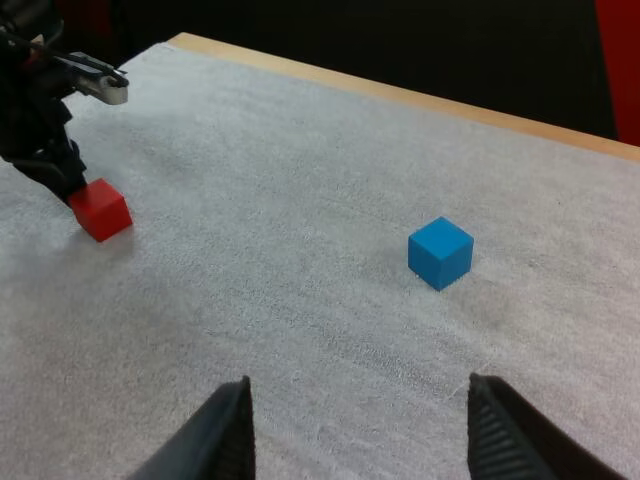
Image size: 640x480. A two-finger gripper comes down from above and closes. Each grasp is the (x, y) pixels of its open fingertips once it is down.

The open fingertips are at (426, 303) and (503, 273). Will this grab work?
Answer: No

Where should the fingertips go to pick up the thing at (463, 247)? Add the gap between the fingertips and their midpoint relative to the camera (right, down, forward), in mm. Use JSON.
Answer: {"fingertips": [[398, 261], [480, 259]], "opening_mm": 72, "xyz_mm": [101, 10, 547]}

